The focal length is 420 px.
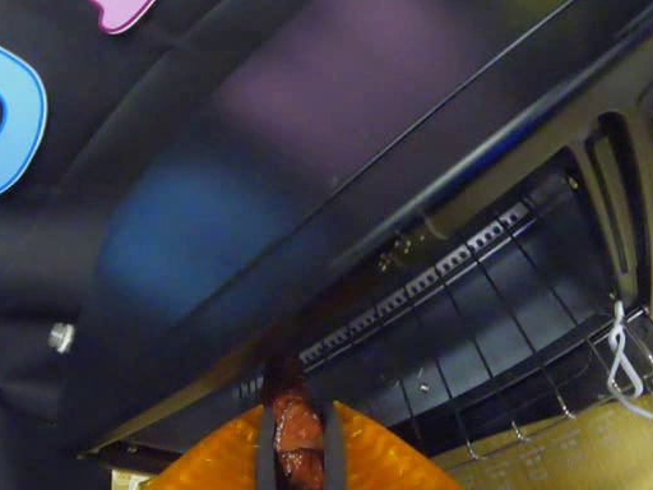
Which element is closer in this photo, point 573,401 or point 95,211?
point 573,401

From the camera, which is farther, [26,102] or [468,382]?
[26,102]

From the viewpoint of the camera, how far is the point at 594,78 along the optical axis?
0.07 m

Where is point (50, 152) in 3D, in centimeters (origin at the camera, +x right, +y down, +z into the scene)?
(-42.8, -16.7, 53.5)

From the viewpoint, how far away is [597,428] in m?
0.17

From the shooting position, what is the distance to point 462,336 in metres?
0.26

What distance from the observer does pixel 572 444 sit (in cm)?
17.1

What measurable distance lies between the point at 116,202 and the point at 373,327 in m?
0.52

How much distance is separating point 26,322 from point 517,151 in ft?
3.19

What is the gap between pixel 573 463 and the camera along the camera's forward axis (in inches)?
6.43

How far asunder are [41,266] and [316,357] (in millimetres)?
633

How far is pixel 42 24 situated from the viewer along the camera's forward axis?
398mm

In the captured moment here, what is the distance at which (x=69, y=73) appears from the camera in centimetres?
46.3

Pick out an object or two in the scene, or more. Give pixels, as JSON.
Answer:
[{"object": "toaster oven", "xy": [485, 148]}, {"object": "wire rack", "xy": [485, 327]}, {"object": "reddish food", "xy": [300, 442]}]

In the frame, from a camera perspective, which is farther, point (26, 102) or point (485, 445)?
point (26, 102)

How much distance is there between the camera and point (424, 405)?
9.73 inches

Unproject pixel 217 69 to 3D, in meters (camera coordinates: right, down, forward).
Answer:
(-0.147, -0.279, 0.518)

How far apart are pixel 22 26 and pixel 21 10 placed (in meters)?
0.03
